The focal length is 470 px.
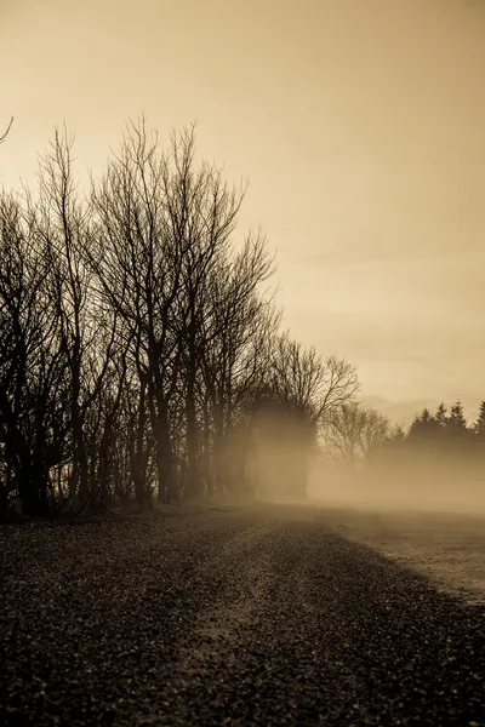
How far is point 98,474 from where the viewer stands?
1941 centimetres

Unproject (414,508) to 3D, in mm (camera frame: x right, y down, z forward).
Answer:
(14744, 12452, 40688)

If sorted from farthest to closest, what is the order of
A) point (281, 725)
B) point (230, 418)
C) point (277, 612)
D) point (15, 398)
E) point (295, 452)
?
point (295, 452) → point (230, 418) → point (15, 398) → point (277, 612) → point (281, 725)

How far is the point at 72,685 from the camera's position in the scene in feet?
14.7

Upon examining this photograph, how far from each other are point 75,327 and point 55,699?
1548cm

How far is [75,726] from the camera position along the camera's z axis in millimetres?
3889

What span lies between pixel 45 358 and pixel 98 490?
5.73 m

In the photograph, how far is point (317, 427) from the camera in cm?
5762

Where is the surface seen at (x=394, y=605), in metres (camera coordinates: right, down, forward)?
(2.73, 4.34, 8.49)

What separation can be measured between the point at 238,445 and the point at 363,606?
34771 mm

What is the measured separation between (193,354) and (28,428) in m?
11.0

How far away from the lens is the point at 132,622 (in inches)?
252

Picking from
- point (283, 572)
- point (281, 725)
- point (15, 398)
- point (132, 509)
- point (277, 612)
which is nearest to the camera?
point (281, 725)

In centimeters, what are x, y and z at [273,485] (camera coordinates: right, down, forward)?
(389, 1535, 5962)

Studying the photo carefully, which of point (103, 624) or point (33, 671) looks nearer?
point (33, 671)

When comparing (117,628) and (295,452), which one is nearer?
(117,628)

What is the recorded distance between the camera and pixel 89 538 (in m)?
12.6

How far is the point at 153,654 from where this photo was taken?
17.9 feet

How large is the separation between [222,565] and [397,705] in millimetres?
6387

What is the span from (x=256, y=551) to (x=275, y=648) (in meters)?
7.16

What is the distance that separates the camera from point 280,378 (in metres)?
54.2

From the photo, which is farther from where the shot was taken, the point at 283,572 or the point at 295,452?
the point at 295,452

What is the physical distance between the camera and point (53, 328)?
17344mm
